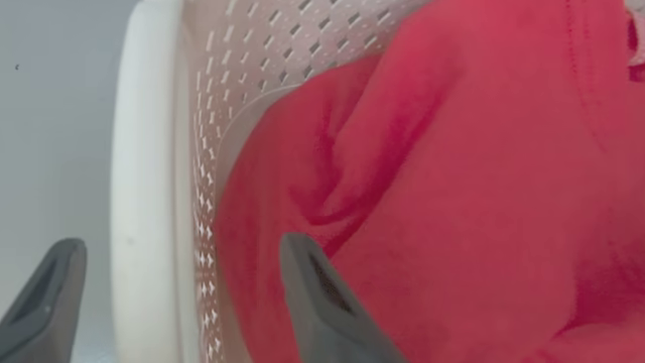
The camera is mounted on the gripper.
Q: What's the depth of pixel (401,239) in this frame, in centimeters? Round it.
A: 16
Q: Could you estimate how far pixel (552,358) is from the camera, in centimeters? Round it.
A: 16
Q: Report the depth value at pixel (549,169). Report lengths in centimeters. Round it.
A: 18
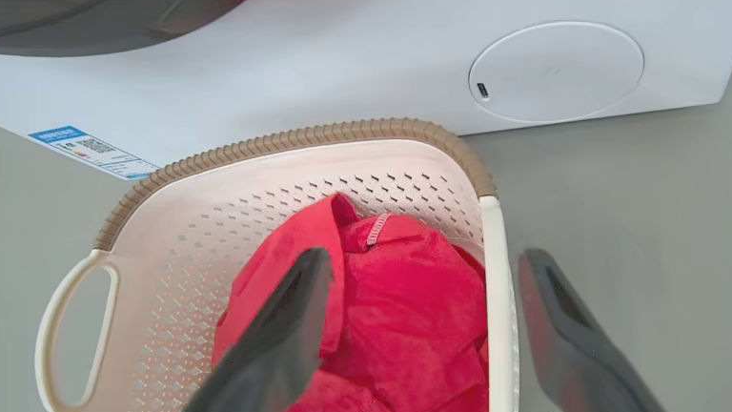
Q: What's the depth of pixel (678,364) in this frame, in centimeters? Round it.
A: 29
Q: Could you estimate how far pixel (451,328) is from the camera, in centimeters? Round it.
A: 30
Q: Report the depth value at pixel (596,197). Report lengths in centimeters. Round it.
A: 34
